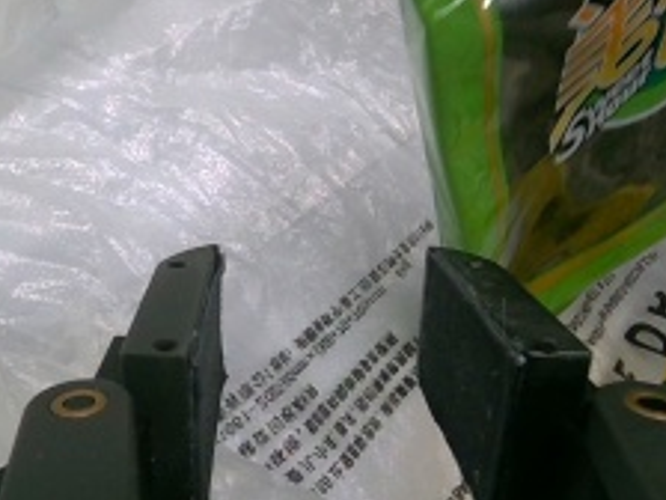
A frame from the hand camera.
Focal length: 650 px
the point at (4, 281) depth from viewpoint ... 5 inches.
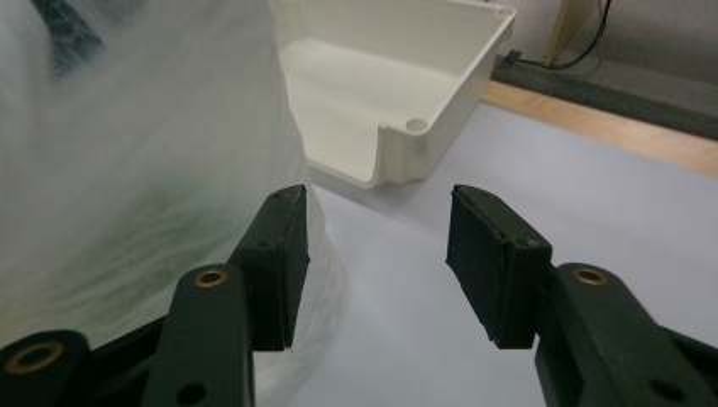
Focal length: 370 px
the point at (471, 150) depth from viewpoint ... 14 inches.
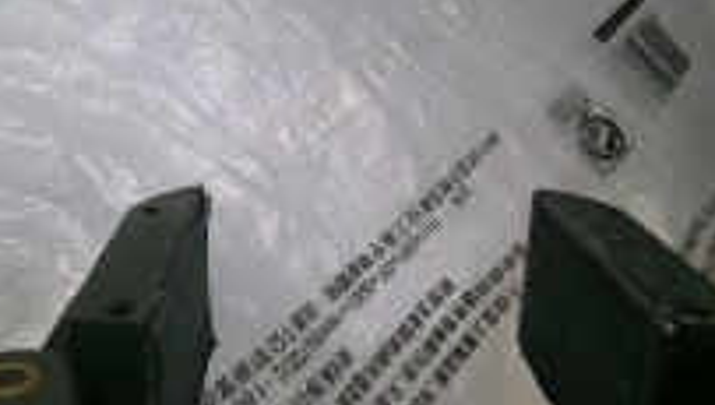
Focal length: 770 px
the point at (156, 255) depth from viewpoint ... 3 inches.
